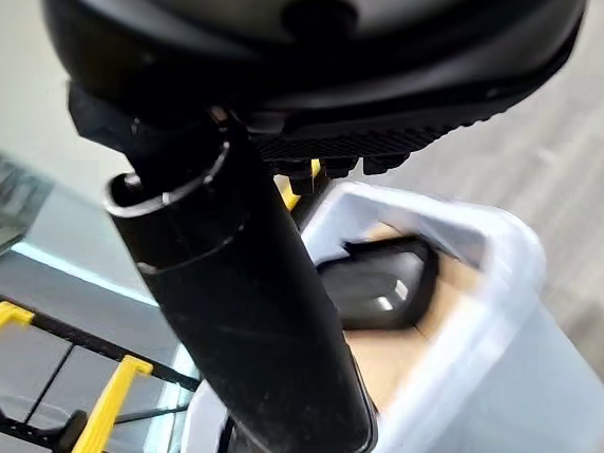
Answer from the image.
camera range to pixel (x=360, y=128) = 0.06 m
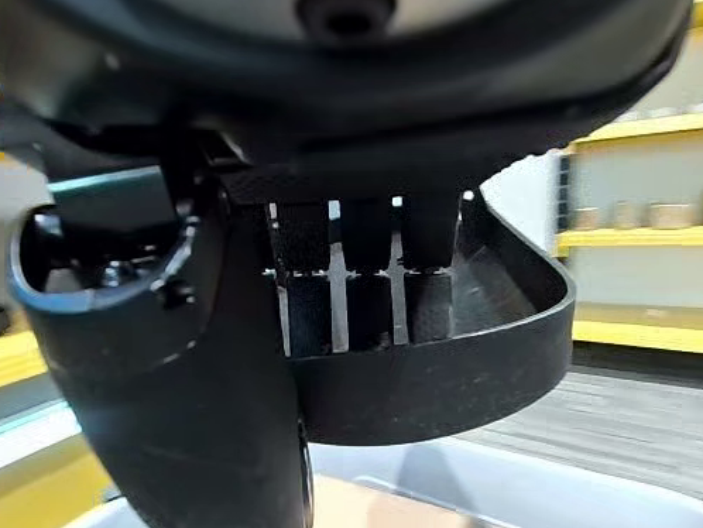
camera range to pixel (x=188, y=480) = 0.08 m
